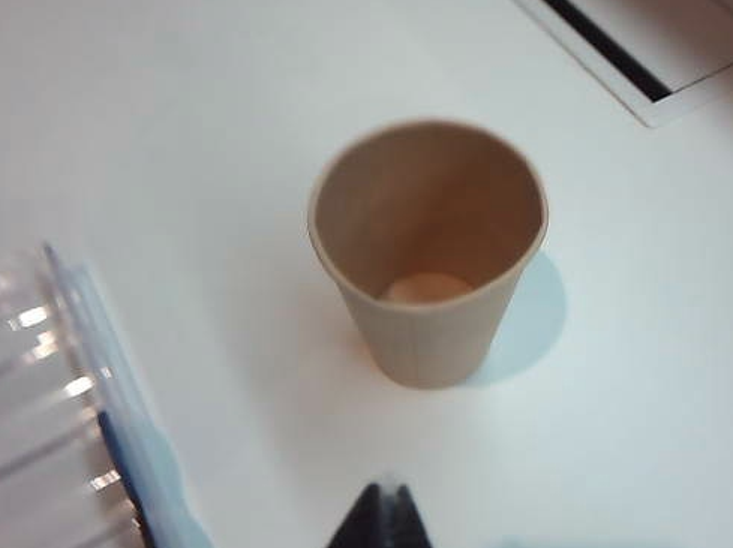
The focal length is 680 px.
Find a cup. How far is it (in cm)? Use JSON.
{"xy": [430, 214], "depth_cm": 26.6}
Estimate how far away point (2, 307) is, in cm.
29.0
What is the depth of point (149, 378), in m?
0.271
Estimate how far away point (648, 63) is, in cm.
38.8
